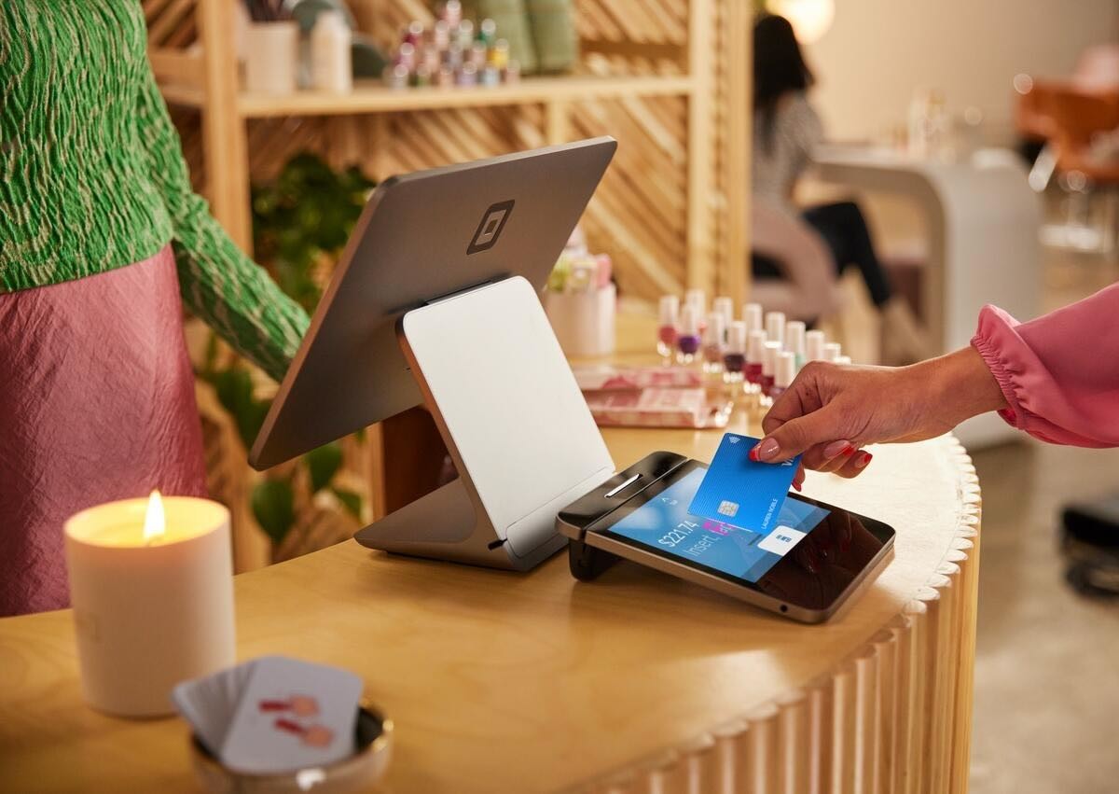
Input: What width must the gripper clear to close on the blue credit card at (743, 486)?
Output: 7 cm
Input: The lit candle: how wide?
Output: 9 cm
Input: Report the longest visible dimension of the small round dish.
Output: 10 cm
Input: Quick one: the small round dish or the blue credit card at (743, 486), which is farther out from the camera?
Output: the blue credit card
